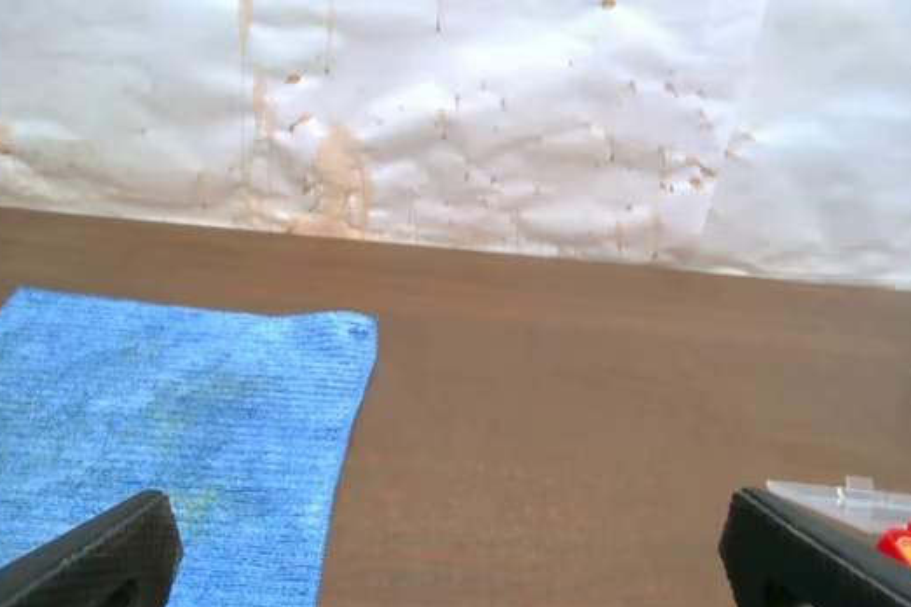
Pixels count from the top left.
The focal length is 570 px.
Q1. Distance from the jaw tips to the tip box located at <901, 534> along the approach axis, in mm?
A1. 114 mm

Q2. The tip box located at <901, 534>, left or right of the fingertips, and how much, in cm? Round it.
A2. right: 19 cm

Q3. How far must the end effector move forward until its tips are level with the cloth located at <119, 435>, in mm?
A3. 184 mm

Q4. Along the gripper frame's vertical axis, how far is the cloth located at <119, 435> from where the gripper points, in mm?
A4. down: 139 mm

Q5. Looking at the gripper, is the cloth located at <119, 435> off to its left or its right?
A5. left

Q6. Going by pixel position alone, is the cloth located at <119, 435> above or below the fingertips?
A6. above

